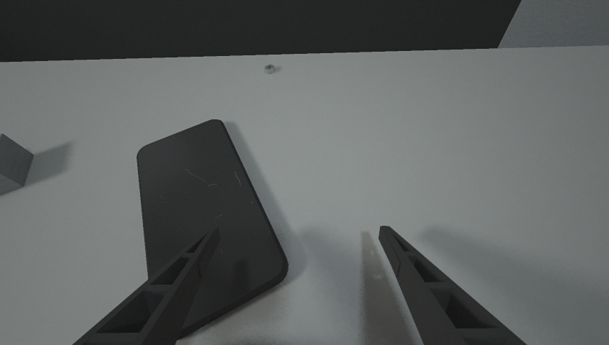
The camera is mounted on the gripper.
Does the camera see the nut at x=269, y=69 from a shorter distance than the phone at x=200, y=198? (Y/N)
N

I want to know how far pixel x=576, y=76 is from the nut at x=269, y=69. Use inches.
About 11 inches

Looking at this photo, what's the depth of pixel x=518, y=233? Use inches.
About 5 inches

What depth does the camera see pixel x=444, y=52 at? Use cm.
About 25 centimeters

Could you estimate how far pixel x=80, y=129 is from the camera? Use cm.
About 24 centimeters

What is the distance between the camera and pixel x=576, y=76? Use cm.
About 21 centimeters

